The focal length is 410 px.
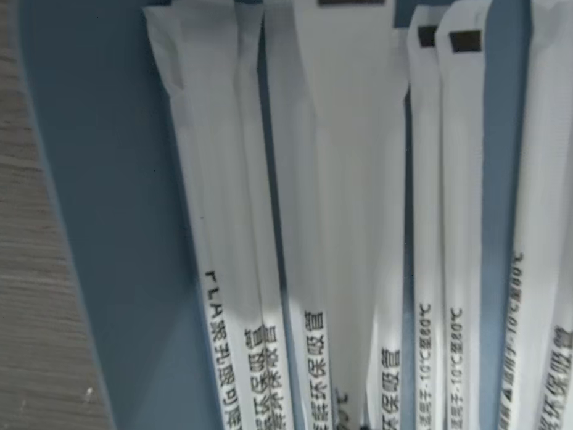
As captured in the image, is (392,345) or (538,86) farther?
(392,345)

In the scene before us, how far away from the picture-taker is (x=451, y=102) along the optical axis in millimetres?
102

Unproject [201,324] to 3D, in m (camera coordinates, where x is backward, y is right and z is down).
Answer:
(-0.133, -0.026, 0.032)

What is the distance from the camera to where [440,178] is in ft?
0.352

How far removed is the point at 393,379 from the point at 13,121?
13.4cm

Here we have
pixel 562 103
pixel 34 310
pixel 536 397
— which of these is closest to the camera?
pixel 562 103

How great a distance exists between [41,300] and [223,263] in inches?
2.71

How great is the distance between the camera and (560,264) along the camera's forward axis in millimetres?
107

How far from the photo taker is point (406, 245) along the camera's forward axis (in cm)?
11.6

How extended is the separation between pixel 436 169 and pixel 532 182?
0.026m

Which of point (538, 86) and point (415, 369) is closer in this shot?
point (538, 86)

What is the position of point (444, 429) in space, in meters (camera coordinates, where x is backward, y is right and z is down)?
(-0.127, 0.052, 0.065)

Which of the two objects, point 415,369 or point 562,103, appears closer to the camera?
point 562,103

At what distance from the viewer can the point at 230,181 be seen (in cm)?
11.6

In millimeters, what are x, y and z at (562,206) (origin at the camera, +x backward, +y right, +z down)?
(-104, 76, -2)

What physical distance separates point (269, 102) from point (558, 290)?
0.312 ft

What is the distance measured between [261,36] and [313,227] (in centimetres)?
4.9

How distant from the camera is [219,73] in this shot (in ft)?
0.354

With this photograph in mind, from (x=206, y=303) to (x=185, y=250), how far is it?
16mm

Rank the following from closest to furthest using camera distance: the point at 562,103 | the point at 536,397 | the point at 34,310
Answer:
the point at 562,103 < the point at 536,397 < the point at 34,310

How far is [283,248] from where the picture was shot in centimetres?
12.2

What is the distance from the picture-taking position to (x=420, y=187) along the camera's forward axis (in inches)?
4.25

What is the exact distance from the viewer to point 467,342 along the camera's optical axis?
0.383ft
